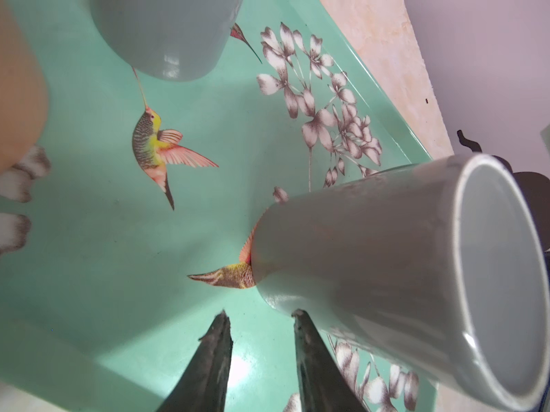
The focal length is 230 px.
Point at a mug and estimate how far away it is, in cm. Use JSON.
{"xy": [406, 253], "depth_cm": 7.1}
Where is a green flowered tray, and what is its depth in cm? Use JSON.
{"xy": [64, 301], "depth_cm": 10.9}
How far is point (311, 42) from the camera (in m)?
0.22
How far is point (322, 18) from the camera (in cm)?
22.0
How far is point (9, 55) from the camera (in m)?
0.08
